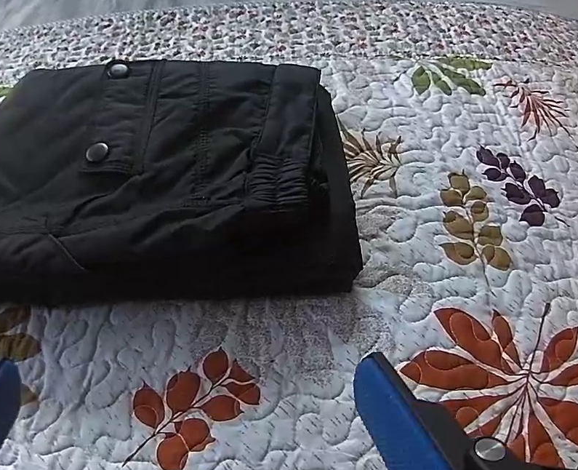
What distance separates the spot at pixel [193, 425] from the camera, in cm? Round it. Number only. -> 26
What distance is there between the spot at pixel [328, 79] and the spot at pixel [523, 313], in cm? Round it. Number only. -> 31
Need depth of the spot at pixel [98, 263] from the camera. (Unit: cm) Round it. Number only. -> 27
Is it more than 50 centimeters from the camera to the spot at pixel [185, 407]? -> Nope
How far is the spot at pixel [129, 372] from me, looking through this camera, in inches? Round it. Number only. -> 11
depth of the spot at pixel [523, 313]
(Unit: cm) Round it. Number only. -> 30
